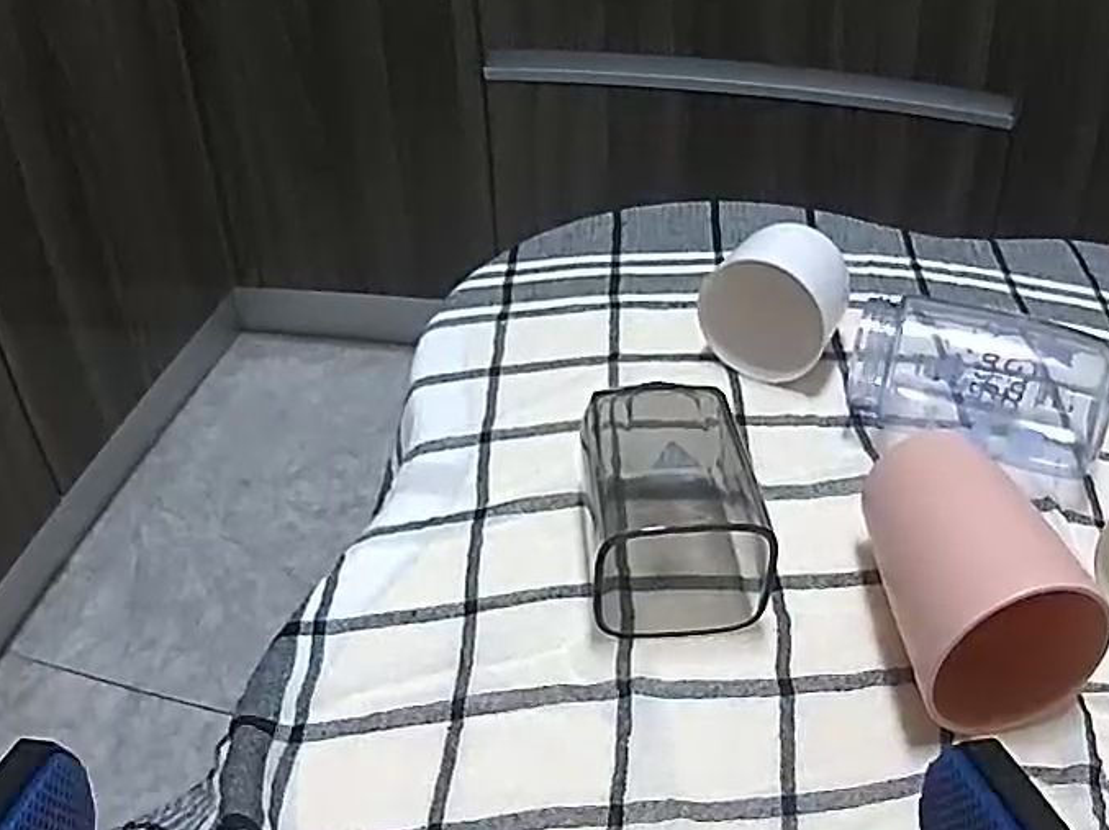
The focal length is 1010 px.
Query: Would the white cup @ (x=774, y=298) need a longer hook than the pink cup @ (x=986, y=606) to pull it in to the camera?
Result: yes
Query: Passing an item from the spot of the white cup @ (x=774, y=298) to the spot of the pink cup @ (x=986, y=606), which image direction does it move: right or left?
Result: right
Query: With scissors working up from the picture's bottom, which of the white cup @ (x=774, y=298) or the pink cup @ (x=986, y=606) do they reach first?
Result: the pink cup
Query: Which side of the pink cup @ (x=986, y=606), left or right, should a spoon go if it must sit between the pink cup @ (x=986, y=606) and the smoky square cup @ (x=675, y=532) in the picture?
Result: left
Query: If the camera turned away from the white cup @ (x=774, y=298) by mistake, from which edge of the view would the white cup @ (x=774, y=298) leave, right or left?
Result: right
